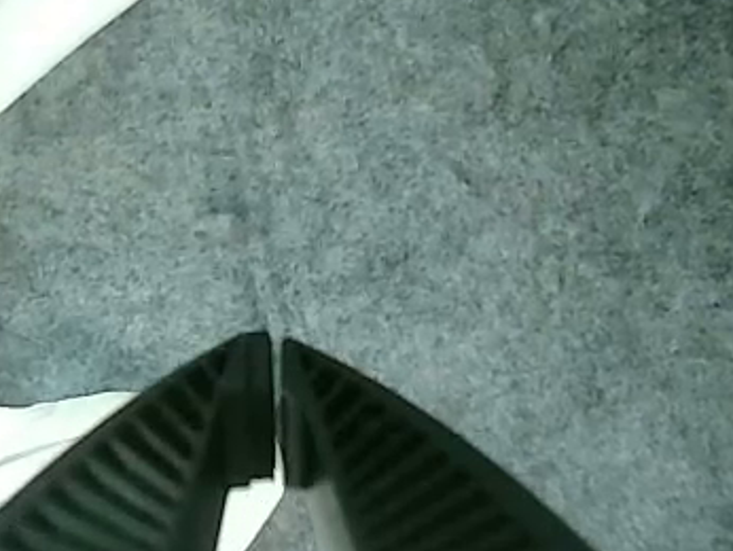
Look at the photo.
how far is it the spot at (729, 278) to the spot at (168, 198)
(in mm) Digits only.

154

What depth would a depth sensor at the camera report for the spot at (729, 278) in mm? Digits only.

257

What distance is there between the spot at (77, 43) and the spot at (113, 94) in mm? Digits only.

17

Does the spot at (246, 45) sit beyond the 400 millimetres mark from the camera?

No

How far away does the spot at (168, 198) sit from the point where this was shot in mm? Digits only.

271

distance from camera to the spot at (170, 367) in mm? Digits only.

279

